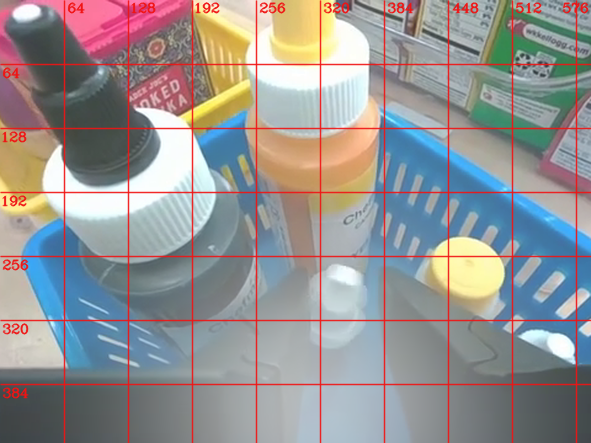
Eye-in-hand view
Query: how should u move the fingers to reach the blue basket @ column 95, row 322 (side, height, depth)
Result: Left 6.9 centimetres, then down 0.7 centimetres, then back 0.6 centimetres.
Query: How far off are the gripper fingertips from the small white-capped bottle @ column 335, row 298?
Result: 1.0 centimetres.
